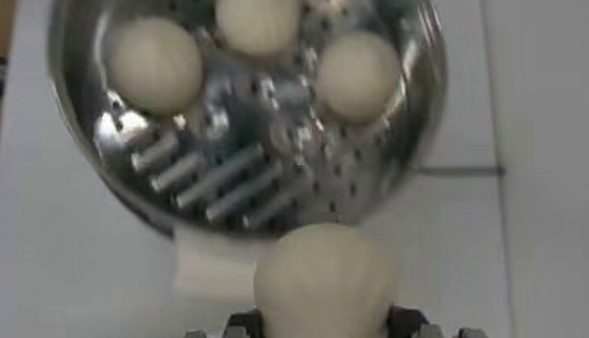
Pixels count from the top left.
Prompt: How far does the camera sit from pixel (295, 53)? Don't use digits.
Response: Forty-four centimetres

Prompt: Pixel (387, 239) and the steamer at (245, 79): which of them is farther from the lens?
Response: Pixel (387, 239)

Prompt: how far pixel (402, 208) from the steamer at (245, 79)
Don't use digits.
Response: Twenty-six centimetres

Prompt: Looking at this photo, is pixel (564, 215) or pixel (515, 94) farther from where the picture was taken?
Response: Pixel (515, 94)

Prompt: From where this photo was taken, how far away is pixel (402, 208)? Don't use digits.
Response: Fifty-seven centimetres

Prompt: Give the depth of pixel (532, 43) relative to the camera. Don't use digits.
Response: Fifty-six centimetres

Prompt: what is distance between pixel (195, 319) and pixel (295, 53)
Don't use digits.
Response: Twenty-nine centimetres

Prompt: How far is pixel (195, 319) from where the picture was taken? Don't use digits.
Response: Fifty-one centimetres

